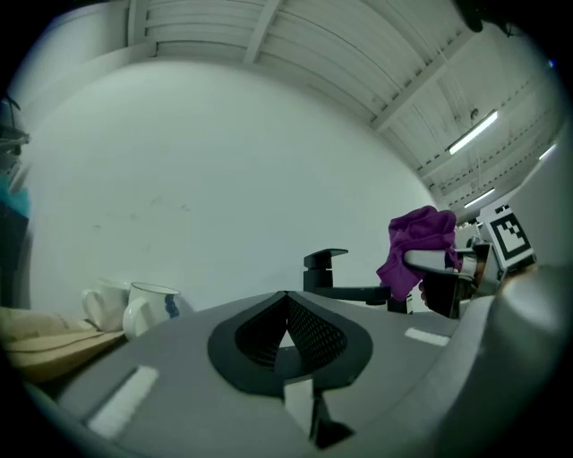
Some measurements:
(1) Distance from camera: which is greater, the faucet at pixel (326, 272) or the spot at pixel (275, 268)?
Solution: the spot at pixel (275, 268)
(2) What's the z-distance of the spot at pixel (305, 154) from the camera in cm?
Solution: 47.4 centimeters
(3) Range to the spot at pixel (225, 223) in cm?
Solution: 26.4 centimeters
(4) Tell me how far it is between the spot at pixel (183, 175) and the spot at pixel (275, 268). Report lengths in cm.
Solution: 29.9 centimeters
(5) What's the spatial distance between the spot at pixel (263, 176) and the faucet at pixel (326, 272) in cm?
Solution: 28.2 centimeters
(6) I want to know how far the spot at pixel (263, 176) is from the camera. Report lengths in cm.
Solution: 34.9 centimeters
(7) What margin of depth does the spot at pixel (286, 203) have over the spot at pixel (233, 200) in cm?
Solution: 5.7 centimeters
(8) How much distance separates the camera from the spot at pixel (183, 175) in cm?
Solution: 25.9 centimeters
